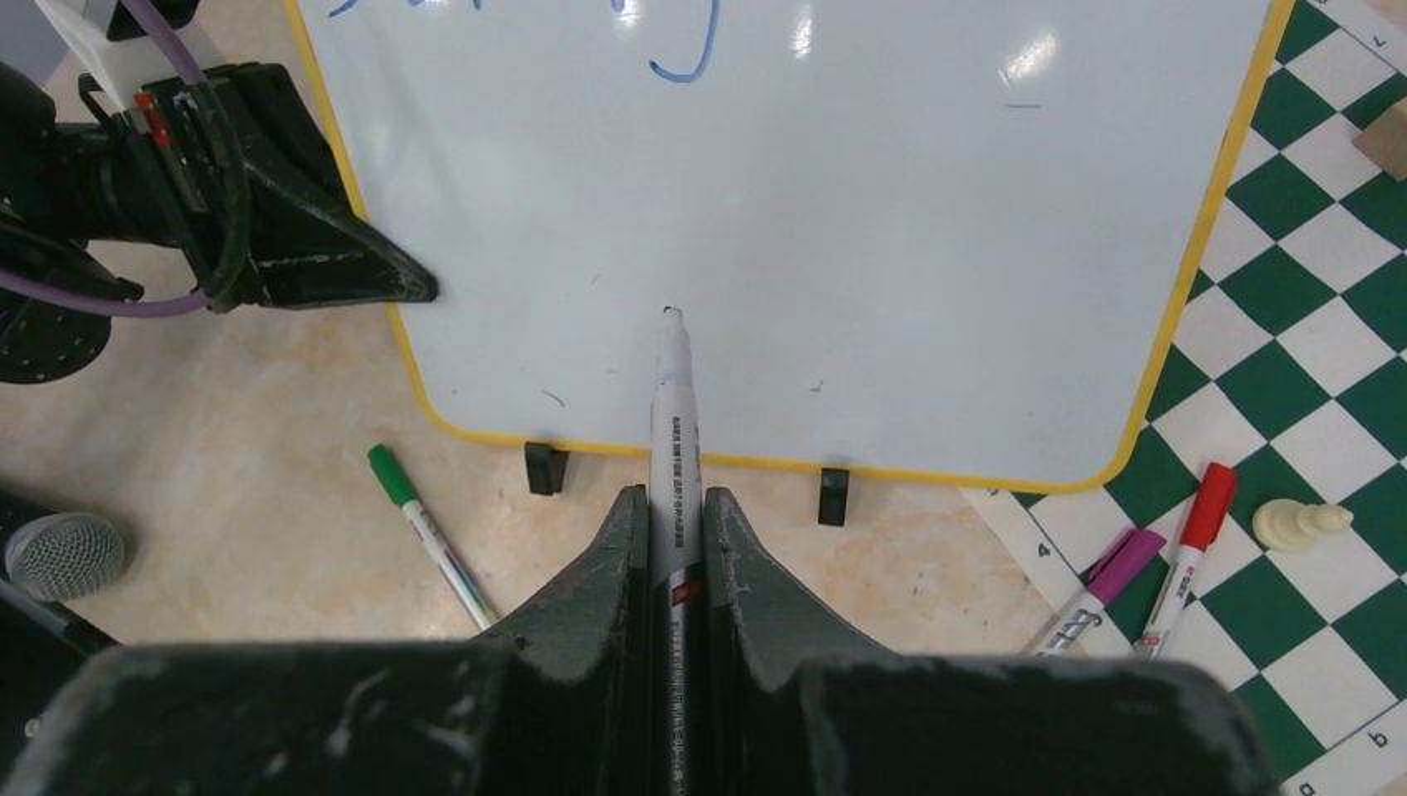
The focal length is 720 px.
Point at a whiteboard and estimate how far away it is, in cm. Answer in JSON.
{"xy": [886, 178], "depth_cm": 27.0}
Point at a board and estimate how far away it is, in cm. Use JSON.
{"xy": [1281, 385], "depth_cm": 33.9}
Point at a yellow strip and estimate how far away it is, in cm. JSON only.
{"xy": [1238, 120], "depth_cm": 23.5}
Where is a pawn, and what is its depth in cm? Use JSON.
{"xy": [1291, 523], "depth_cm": 31.4}
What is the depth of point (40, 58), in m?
0.587
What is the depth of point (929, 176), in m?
0.266
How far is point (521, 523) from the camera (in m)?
0.395
